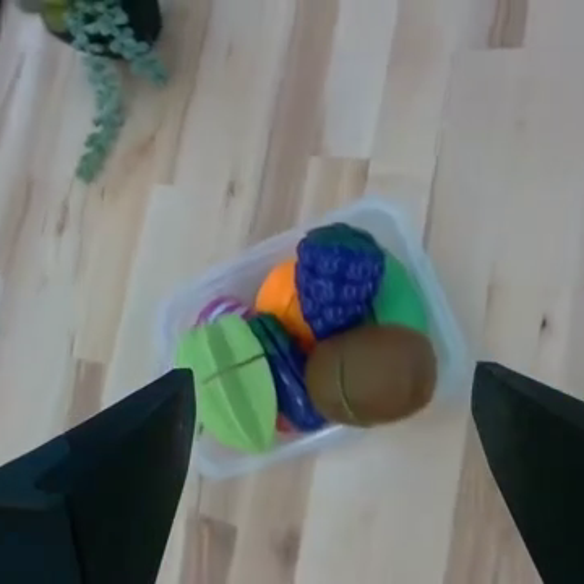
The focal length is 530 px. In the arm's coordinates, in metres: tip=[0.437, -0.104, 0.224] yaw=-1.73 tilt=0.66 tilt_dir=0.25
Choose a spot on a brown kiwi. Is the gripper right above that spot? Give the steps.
Brown kiwi: at (372, 364)
Where the gripper would land: (400, 412)
Error right in the image ≈ -0.012 m
Error up in the image ≈ 0.022 m
Image right, in the arm's axes = (cos(yaw), sin(yaw)) = (cos(-1.73), sin(-1.73)) = (-0.159, -0.987)
Image up, in the arm's axes = (-sin(yaw), cos(yaw)) = (0.987, -0.159)
Move = error right · image right + error up · image up = -0.012 · (-0.159, -0.987) + 0.022 · (0.987, -0.159) = (0.024, 0.008) m
Target = tip + move = (0.437, -0.104) + (0.024, 0.008) = (0.461, -0.096) m
Length of the move = √(0.024² + 0.008²) = 0.025 m
Lined up (within 0.02 m)? 0.025 ≥ 0.02, so no
